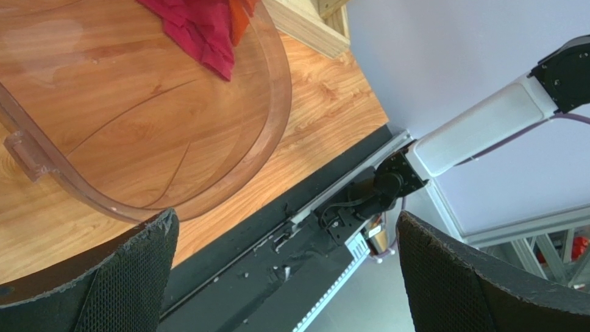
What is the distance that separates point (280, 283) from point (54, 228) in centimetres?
28.1

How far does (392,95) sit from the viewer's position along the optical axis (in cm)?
91.3

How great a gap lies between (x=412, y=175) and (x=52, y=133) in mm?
458

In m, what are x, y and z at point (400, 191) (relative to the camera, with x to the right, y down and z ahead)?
(0.157, 0.038, 0.596)

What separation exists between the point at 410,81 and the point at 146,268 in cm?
84.3

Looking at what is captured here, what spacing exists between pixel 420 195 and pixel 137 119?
2.050 ft

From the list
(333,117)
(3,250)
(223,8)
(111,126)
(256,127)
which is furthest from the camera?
(333,117)

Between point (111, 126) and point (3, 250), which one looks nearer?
point (3, 250)

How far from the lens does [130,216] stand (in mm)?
324

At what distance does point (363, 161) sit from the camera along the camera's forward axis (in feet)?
2.545

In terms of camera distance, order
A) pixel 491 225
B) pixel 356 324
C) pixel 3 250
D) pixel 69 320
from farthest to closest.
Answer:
pixel 491 225 → pixel 356 324 → pixel 3 250 → pixel 69 320

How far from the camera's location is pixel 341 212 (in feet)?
2.125

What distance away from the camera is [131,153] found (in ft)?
1.485

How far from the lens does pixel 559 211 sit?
0.792m

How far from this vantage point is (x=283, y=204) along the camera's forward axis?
1.957ft

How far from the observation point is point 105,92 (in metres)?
0.456

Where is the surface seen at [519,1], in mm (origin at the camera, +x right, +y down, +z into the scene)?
(394, -289, 695)

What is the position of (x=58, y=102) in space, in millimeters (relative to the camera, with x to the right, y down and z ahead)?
(-254, -69, 416)

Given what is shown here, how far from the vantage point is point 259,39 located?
1.711 feet

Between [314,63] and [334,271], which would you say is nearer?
[334,271]

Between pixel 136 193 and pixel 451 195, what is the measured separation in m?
0.727

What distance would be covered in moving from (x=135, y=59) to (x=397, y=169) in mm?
391
